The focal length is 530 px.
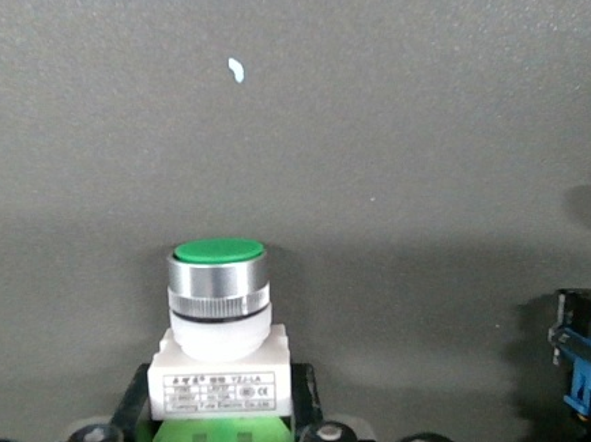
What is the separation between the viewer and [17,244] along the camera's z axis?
152 mm

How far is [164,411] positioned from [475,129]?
118mm

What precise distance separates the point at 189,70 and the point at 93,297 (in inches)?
2.90

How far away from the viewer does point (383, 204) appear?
0.159 metres

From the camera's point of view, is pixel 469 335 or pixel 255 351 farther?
pixel 469 335

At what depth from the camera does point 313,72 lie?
0.150 m

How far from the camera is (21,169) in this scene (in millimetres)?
148

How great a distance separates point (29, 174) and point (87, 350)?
0.185ft

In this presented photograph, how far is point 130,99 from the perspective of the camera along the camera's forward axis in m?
0.147

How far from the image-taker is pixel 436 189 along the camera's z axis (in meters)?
0.159

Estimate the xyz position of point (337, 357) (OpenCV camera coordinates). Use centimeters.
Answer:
(1.3, 4.3, 16.6)

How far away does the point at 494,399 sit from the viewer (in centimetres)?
17.3

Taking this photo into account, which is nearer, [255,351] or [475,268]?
[255,351]

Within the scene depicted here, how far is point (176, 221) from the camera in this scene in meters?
0.154

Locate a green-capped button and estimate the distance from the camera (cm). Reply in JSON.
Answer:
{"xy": [217, 320], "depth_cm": 13.5}

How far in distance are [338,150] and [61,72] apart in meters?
0.082

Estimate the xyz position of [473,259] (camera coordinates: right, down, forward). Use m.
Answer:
(0.054, 0.012, 0.164)
